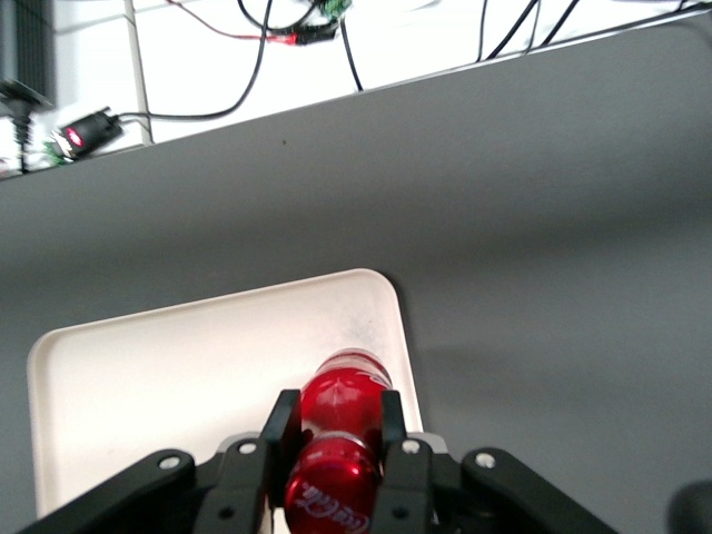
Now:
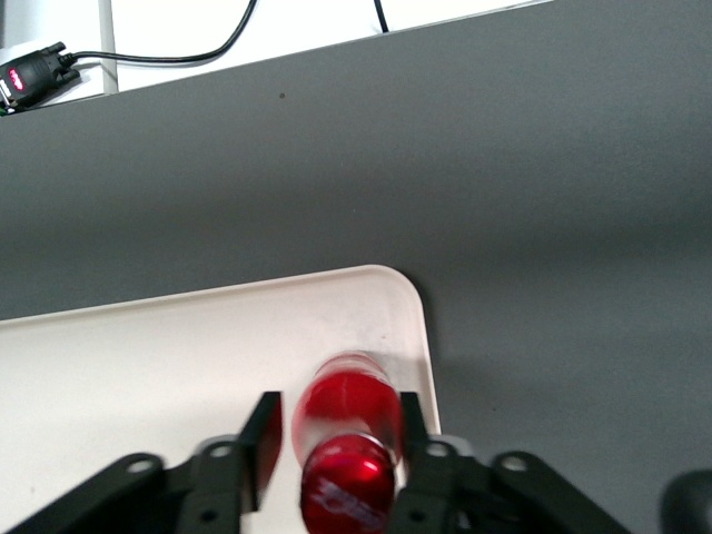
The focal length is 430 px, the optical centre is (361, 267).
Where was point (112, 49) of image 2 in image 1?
[147, 110]
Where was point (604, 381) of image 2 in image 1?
[532, 345]
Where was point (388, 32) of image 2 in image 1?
[363, 91]
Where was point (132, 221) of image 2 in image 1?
[172, 244]
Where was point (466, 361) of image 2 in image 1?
[432, 336]
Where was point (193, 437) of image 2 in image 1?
[229, 406]
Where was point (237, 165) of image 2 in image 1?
[252, 197]
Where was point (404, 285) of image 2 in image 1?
[384, 283]
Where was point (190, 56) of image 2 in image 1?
[210, 113]
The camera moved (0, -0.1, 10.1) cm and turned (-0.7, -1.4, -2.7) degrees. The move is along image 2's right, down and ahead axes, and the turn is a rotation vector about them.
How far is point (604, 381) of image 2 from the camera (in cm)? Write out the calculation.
Same point in image 1: (532, 345)
Lens distortion: small
With the camera's turn undone = (532, 345) rotated by (0.7, 1.4, 2.7) degrees = (540, 349)
Parallax in x = 540 - 604 = -64 px
Pixels from centre = 540 - 361 = 179 px
Depth = (focal length * move right - pixels from centre * move ahead) / parallax = (430 * 0 - 179 * 10.1) / (-64) = (0 - 1807.9) / (-64) = -1807.9 / (-64) = 28.2 cm
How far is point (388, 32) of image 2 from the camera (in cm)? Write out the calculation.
Same point in image 1: (363, 91)
Lens distortion: small
With the camera's turn undone = (363, 91) rotated by (0.7, 1.4, 2.7) degrees = (382, 85)
Parallax in y = 85 - 32 = 53 px
Pixels from centre = 85 - 267 = -182 px
Depth = (focal length * move down - pixels from centre * move ahead) / parallax = (430 * (-0.1) - (-182) * 10.1) / 53 = (-43 - (-1838.2)) / 53 = 1795.2 / 53 = 33.9 cm
